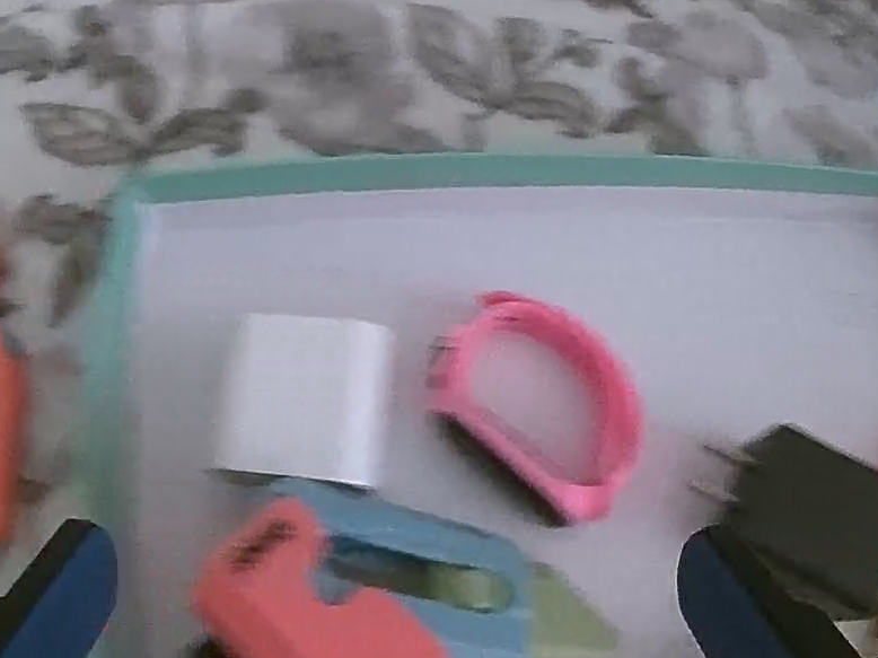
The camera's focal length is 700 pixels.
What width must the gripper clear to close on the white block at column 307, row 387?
Probably around 0.041 meters.

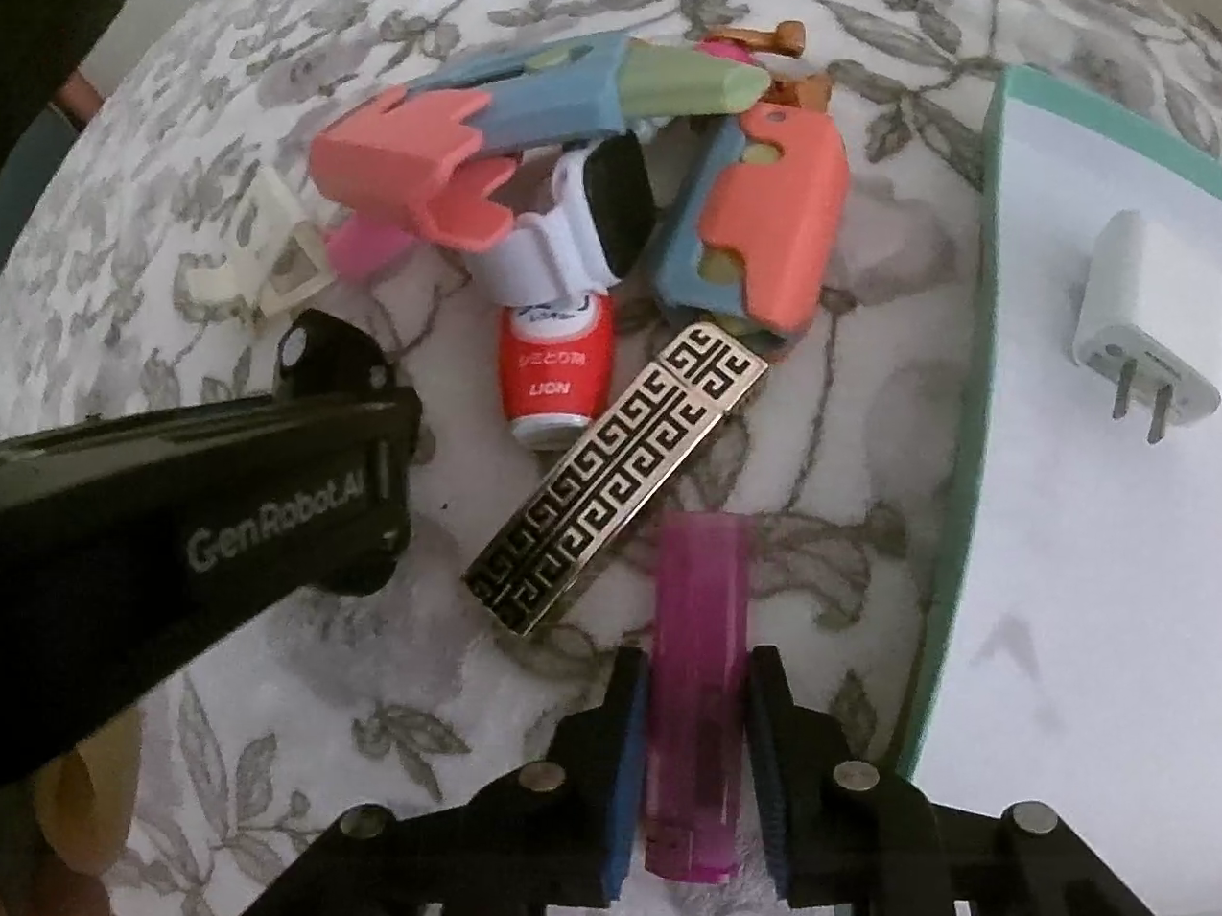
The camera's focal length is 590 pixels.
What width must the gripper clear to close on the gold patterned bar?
Probably around 0.020 meters.

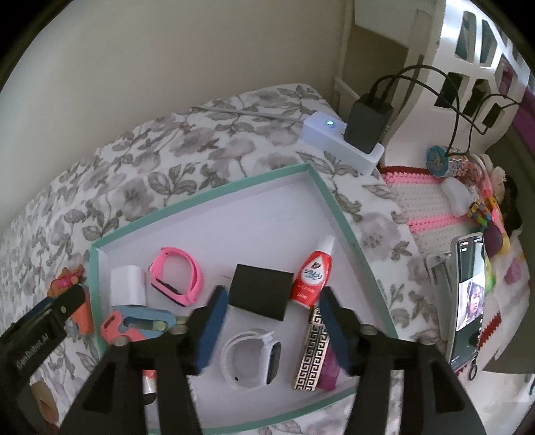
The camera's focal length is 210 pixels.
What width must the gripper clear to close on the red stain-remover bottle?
Probably around 0.026 meters.

